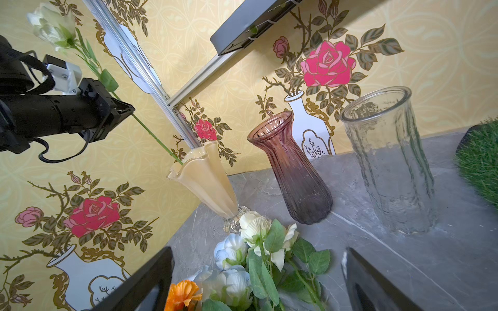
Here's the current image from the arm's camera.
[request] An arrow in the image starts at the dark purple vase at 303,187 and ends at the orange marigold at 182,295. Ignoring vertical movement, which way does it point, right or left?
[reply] left
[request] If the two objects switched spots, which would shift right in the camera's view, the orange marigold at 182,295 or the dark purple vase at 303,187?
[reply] the orange marigold
